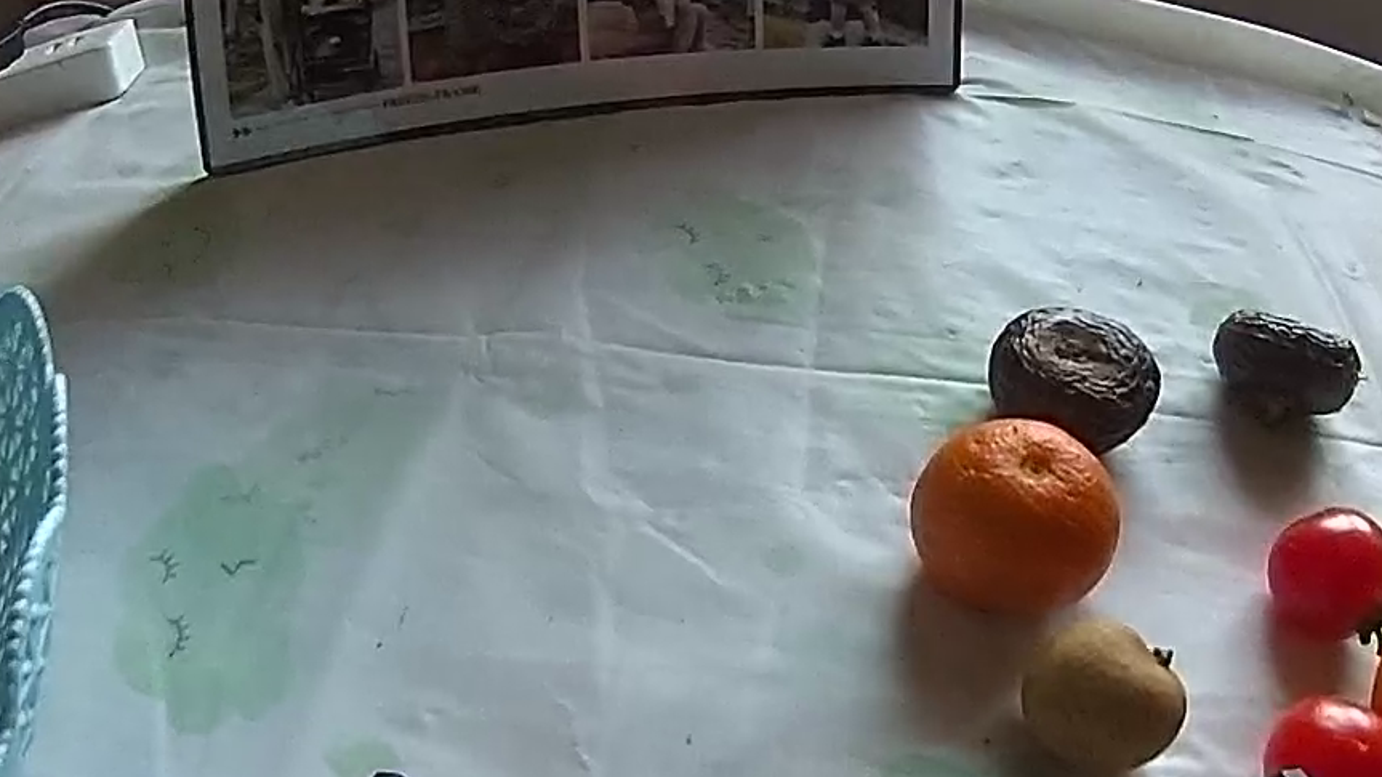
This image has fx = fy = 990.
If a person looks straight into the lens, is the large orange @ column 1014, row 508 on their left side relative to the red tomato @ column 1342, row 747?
no
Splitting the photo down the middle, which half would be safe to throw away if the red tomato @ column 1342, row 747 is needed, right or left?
left
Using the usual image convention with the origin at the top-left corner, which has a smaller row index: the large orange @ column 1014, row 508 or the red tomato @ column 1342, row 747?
the large orange
